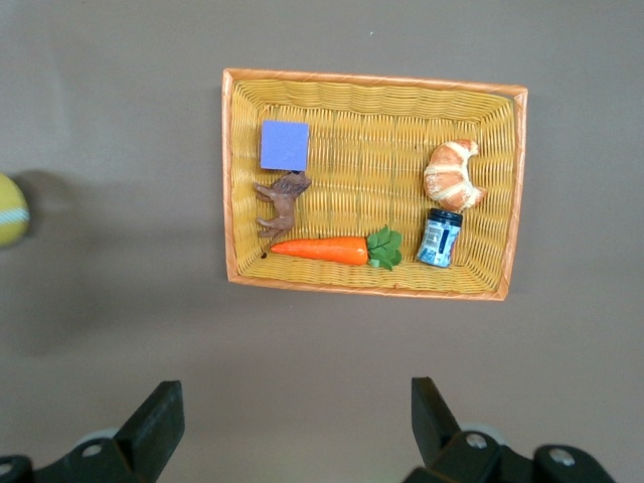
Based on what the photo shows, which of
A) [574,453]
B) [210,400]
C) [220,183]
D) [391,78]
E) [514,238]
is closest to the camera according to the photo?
[574,453]

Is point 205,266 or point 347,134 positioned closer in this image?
point 347,134

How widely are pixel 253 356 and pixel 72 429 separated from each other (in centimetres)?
33.2

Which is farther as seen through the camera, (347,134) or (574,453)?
(347,134)

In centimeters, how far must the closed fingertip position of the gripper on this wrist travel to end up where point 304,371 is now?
48.3

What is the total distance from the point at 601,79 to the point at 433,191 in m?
0.293

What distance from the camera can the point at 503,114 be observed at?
0.515 meters

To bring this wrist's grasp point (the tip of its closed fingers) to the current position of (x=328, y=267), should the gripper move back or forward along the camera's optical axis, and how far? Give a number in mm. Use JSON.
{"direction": "forward", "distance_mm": 405}

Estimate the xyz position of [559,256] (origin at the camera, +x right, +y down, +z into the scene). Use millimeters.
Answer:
(361, 20, 592)

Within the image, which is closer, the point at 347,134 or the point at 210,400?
the point at 347,134

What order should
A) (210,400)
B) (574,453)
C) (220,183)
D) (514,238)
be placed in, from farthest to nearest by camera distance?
(210,400)
(220,183)
(514,238)
(574,453)

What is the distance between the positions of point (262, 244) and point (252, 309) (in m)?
0.108

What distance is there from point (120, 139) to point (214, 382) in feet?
1.325

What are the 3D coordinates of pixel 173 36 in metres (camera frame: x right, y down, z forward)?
(-0.214, -0.293, 0.548)

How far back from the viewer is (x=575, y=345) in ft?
2.014

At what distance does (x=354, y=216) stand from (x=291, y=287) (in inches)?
5.59

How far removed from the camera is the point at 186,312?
61.1 cm

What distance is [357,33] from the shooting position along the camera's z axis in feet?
1.789

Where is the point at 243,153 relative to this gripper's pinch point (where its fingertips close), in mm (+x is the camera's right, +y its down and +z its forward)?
(-100, -182, 367)

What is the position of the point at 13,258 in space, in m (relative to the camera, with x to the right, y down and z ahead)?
(-0.485, 0.023, 0.602)

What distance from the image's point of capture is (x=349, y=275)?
560mm

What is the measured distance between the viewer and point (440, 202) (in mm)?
550

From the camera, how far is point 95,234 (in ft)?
1.952

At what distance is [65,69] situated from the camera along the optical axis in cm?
55.7

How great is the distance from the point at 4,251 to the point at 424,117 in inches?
26.36

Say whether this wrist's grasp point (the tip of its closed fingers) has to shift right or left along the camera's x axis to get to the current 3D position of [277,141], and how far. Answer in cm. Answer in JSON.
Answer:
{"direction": "left", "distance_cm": 5.0}

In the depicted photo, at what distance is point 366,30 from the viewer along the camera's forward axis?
54.4 centimetres
